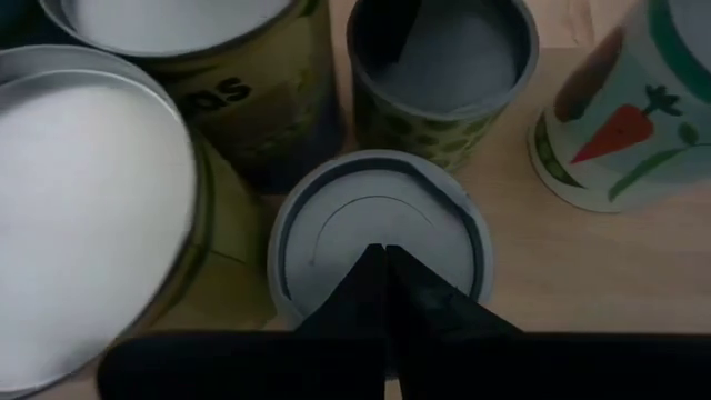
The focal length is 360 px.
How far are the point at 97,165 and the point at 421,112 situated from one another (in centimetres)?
8.6

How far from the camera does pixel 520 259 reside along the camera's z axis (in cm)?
16.1

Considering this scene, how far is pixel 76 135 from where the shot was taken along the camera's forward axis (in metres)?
0.071

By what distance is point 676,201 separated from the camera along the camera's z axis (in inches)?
6.61

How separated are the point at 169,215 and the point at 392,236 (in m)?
0.066

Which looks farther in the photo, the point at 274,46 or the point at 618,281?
the point at 618,281

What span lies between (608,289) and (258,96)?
0.165 metres

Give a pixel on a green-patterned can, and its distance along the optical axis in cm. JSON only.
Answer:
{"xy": [446, 67], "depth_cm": 12.5}

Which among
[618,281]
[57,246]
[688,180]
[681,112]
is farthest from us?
[618,281]

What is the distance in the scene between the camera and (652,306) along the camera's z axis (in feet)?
0.512

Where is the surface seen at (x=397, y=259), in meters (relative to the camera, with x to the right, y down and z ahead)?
(0.010, 0.015, 0.094)

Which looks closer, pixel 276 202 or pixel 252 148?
pixel 252 148

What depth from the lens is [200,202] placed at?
0.069 m

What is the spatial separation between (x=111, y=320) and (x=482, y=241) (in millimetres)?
92

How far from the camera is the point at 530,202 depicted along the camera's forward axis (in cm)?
16.8

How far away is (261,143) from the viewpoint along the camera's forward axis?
119mm

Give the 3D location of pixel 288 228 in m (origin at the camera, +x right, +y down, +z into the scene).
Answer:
(-0.022, 0.008, 0.113)

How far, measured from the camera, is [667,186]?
0.126m
